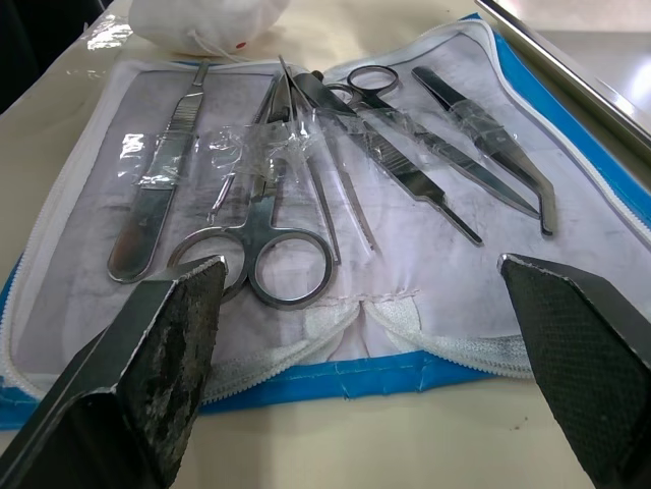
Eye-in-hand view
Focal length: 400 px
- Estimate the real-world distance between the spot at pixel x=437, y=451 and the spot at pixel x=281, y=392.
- about 3.7 cm
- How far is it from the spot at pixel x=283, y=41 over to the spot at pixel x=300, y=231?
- about 16.1 cm
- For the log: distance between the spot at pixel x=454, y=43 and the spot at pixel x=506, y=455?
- about 20.3 cm
